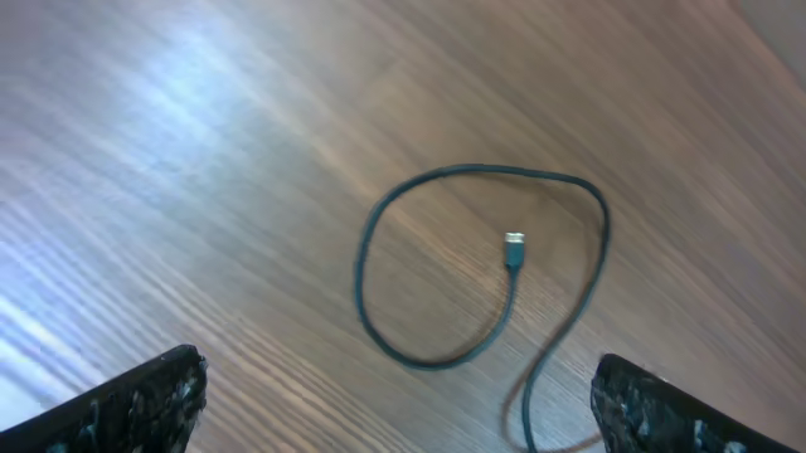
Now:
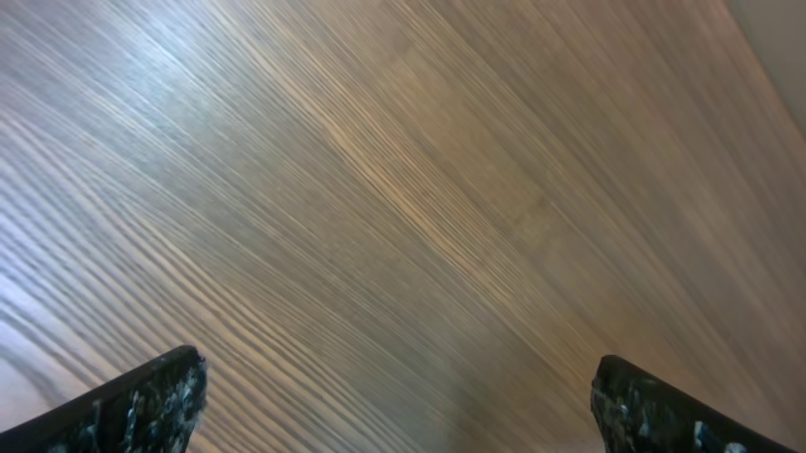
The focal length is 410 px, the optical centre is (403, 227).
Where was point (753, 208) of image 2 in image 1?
[778, 189]
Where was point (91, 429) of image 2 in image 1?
on the gripper
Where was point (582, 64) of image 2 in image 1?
[569, 62]
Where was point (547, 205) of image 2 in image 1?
[548, 205]
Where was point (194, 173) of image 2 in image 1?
[194, 202]
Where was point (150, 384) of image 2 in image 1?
on the gripper
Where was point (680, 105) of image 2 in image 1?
[679, 91]
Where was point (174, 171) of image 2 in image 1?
[175, 202]
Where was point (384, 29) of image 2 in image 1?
[365, 50]
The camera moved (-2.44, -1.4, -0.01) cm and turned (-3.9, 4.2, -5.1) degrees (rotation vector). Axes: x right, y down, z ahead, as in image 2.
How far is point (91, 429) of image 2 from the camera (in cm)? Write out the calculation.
Match in image 1: it moves with the camera, so can't triangulate
Depth by eye ≈ 6.2 cm
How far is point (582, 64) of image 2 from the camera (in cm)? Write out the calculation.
Match in image 1: (569, 62)
Lens distortion: small
With the camera's turn undone = (569, 62) rotated by (3.9, -4.2, 5.1) degrees = (554, 48)
Disparity in x = 554 − 582 = -28 px
Pixels from centre = 554 − 403 = 151 px
Depth = (focal length × move right − pixels from centre × move ahead) / disparity = (410 × (-2.44) − 151 × (-0.01)) / (-28) = (-1000.4 − (-1.51)) / (-28) = -998.89 / (-28) = 35.7 cm
